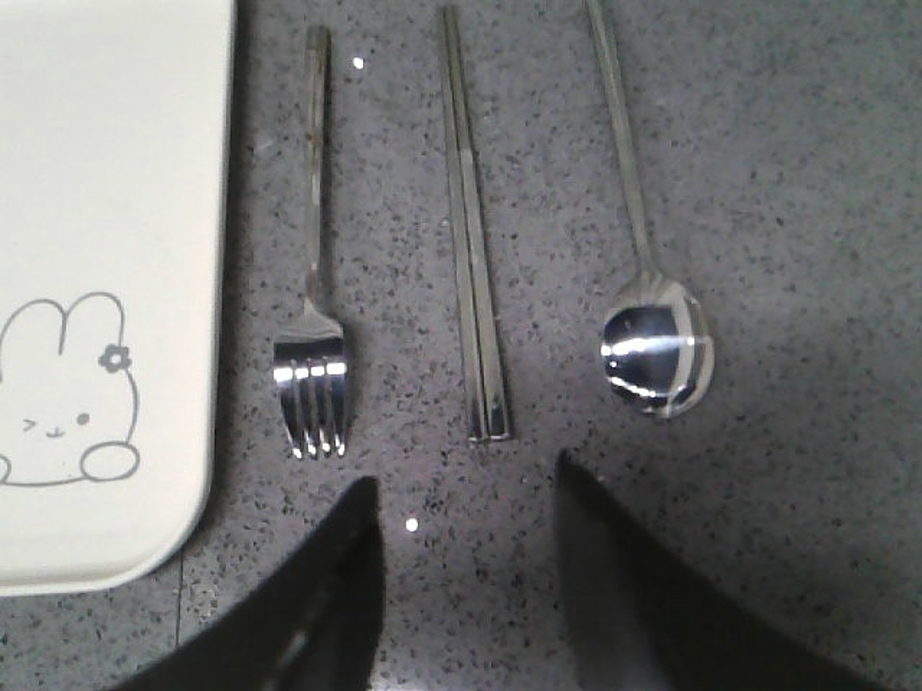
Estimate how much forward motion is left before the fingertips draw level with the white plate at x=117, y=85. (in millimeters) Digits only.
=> 218
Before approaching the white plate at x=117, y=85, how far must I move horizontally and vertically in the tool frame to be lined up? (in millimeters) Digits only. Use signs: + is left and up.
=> [147, 61]
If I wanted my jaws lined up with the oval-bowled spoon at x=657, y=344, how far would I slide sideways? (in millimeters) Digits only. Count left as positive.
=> -64
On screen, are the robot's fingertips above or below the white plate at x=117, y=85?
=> below
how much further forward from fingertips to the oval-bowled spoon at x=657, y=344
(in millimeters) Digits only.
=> 127
